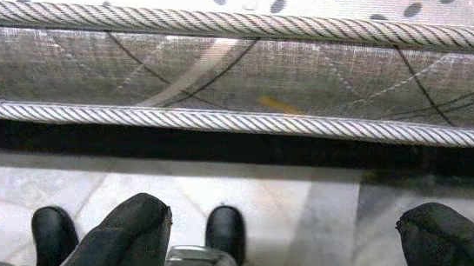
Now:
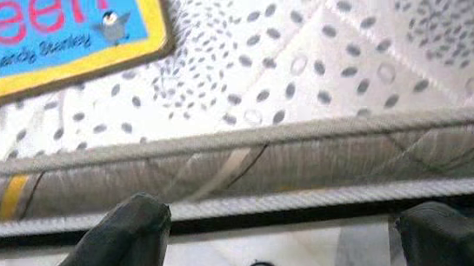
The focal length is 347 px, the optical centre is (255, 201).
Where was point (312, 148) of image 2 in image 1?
[311, 51]
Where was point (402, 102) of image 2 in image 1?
[424, 12]
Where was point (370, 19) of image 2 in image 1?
out of view
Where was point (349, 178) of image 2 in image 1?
[343, 102]
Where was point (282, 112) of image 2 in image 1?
[283, 0]
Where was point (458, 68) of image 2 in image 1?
out of view
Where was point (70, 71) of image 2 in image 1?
out of view
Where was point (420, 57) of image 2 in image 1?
out of view
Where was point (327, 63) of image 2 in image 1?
out of view
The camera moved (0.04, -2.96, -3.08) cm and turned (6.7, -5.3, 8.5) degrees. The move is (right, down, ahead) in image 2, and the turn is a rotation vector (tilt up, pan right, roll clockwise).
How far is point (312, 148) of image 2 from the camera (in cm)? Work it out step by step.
In image 1: (311, 51)
Lens distortion: small
Without the rotation = (311, 51) rotated by (-6.7, 5.3, -8.5) degrees = (322, 86)
Shift in y = 86 - 148 = -62 px
Pixels from centre = 86 - 201 = -115 px
Depth = (focal length · move down - pixels from centre · move ahead) / shift = (347 · (-2.96) - (-115) · (-3.08)) / (-62) = (-1027.12 - 354.2) / (-62) = -1381.32 / (-62) = 22.3 cm
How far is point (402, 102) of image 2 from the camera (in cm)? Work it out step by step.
In image 1: (424, 12)
Lens distortion: small
Without the rotation = (424, 12) rotated by (-6.7, 5.3, -8.5) degrees = (427, 30)
Shift in y = 30 - 102 = -72 px
Pixels from centre = 30 - 201 = -171 px
Depth = (focal length · move down - pixels from centre · move ahead) / shift = (347 · (-2.96) - (-171) · (-3.08)) / (-72) = (-1027.12 - 526.68) / (-72) = -1553.8 / (-72) = 21.6 cm
